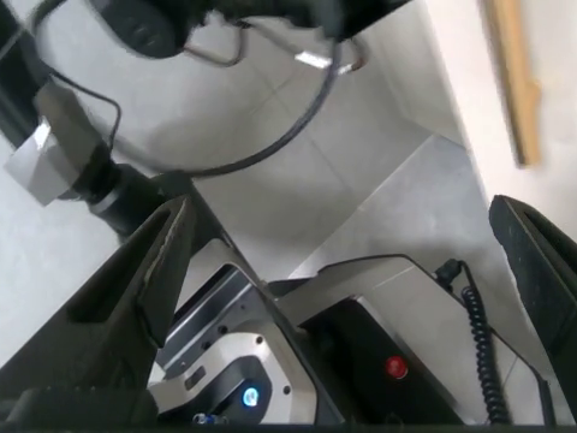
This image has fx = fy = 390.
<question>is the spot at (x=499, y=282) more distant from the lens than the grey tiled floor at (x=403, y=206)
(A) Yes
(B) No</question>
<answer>(B)</answer>
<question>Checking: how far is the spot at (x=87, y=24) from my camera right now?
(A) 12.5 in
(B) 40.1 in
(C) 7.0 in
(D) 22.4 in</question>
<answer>(D)</answer>
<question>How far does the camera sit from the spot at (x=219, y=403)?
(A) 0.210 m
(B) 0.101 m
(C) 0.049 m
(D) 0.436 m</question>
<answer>(D)</answer>
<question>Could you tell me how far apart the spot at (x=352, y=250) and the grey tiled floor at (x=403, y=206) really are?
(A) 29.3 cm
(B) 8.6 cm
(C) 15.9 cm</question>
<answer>(C)</answer>
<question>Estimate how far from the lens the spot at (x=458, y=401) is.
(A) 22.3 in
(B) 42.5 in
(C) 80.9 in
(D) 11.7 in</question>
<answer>(A)</answer>
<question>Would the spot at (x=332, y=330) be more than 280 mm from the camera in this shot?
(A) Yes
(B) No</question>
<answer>(A)</answer>
